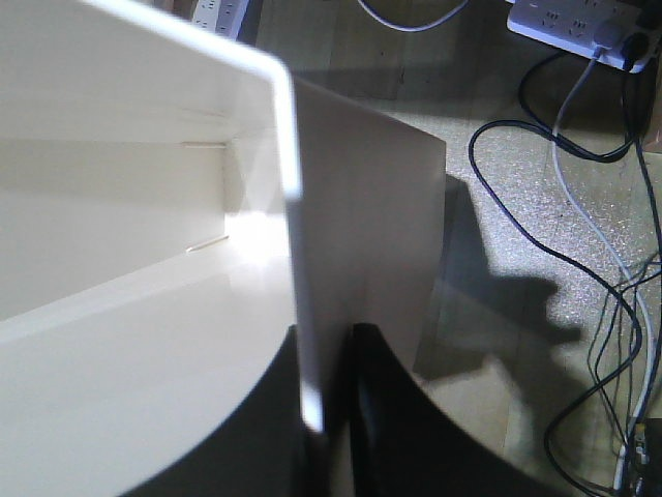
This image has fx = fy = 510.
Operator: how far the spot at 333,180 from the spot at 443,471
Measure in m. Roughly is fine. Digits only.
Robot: 0.08
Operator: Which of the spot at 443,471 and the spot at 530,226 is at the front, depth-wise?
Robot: spot at 443,471
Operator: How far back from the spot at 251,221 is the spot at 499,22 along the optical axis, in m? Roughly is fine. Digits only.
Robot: 0.22
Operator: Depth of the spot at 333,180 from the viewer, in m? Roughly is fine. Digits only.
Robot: 0.12
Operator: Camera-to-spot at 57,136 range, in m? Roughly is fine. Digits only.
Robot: 0.38
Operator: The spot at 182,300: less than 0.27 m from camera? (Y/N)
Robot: N
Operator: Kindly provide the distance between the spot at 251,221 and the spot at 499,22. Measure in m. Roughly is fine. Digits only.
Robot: 0.54
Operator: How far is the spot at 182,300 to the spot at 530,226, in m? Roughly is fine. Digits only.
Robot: 0.60
